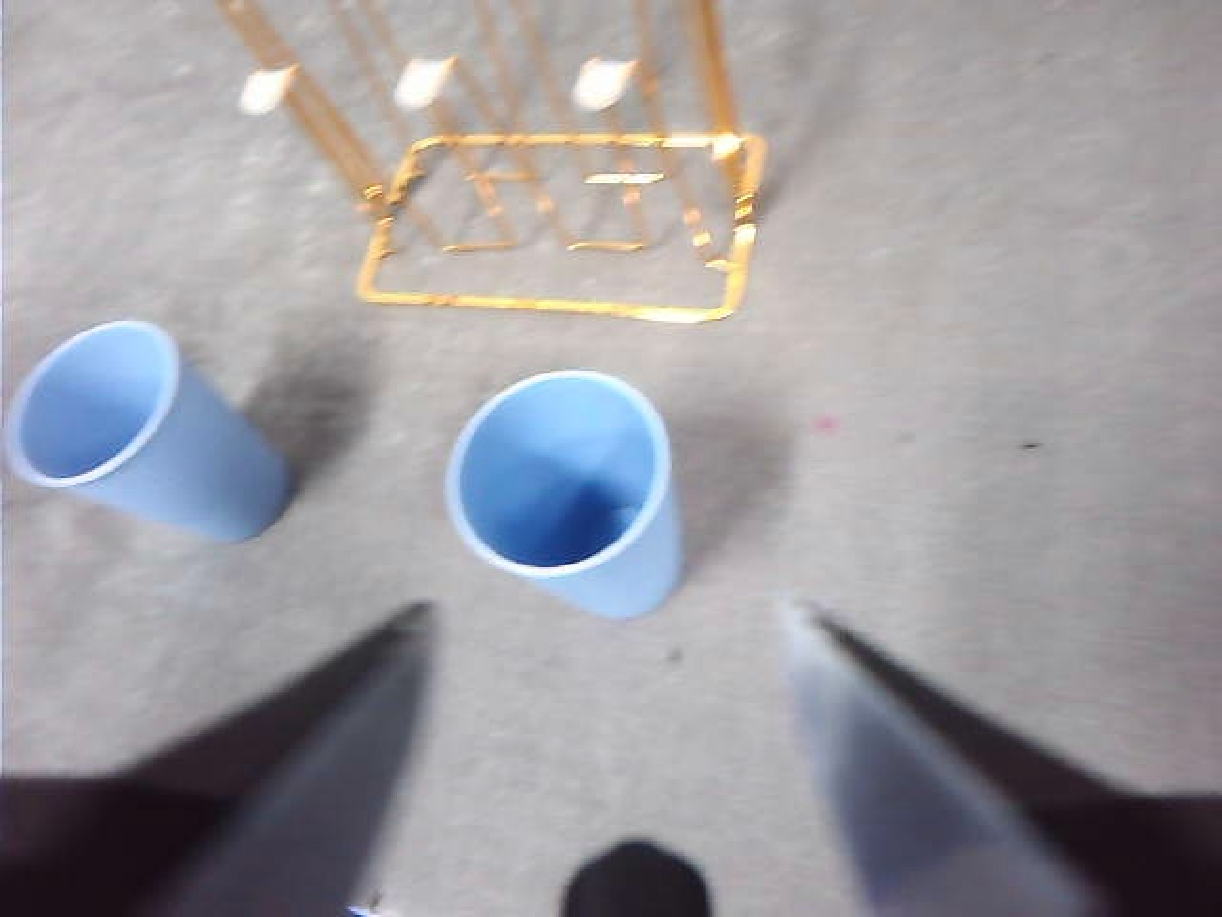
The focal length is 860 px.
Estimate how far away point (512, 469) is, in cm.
35.4
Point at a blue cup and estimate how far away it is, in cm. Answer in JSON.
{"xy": [117, 425], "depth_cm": 42.9}
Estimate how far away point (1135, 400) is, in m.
0.387
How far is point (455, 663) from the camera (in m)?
0.404
